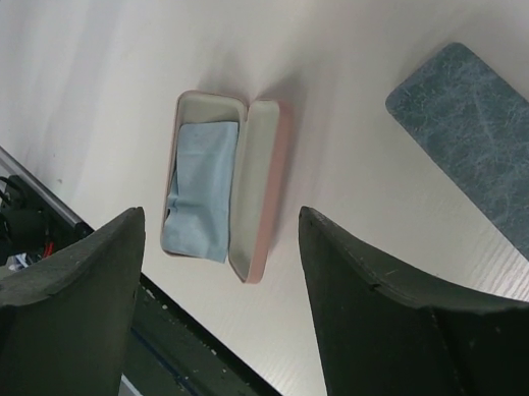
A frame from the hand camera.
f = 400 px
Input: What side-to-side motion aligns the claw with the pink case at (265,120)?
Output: right 3.8 cm
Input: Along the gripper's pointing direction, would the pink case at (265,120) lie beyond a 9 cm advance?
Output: yes
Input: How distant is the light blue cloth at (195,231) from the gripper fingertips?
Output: 25.0 cm
